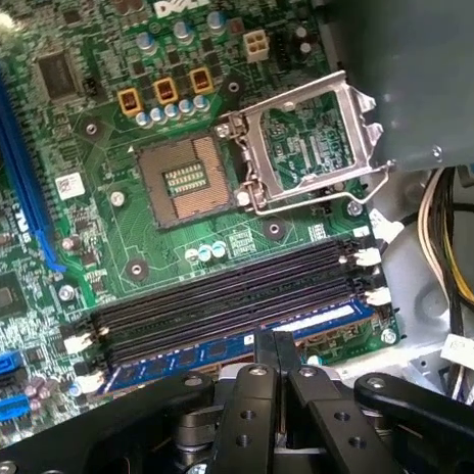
Input: For a two-finger grasp, how wide is the open CPU socket, in inches? Just the number.
Output: 1.5
Input: What's the depth of the ram in this frame, in inches? Just the number.
Output: 7.5
